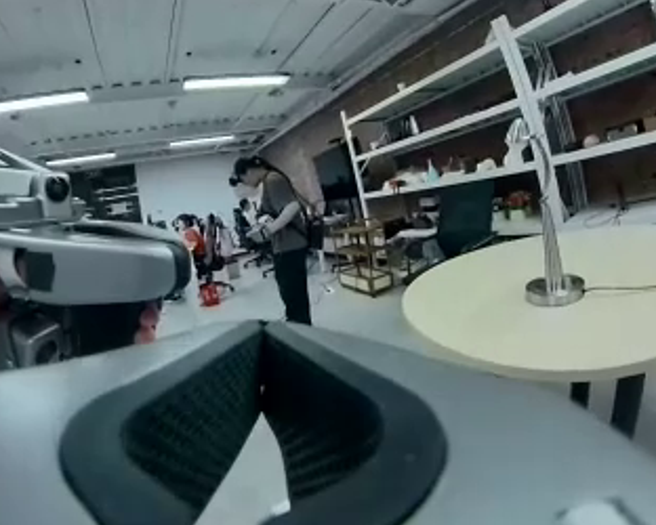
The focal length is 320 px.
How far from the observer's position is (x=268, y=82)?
290.9cm

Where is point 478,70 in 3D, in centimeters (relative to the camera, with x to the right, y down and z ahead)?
(128.2, -145.2, 219.0)

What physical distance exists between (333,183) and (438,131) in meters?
2.168

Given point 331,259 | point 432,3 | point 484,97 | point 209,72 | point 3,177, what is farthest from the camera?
point 331,259

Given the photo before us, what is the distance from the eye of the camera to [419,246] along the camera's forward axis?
338.4cm

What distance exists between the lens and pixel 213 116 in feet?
13.832

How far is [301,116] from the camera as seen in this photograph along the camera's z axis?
450.5 cm

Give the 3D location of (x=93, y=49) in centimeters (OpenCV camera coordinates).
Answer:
(-205.3, -178.6, 187.7)

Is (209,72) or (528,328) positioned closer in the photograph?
(528,328)

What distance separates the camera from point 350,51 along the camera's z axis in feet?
11.223

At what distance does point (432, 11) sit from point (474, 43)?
475 millimetres

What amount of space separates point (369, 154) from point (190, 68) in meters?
2.208

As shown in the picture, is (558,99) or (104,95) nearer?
(558,99)

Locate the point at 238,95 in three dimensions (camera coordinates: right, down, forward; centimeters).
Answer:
(-119.6, -226.6, 381.2)

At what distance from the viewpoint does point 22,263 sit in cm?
12.1

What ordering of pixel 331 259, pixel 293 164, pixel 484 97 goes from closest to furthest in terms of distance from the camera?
pixel 484 97
pixel 331 259
pixel 293 164

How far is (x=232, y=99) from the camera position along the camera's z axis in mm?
3934

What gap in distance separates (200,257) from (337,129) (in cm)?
261.9

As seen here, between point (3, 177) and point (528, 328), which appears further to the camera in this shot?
point (528, 328)

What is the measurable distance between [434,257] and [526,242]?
6.590 feet

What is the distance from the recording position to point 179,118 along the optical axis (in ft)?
13.130

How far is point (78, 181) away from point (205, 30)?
3.299 meters

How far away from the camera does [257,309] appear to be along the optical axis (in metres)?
3.524
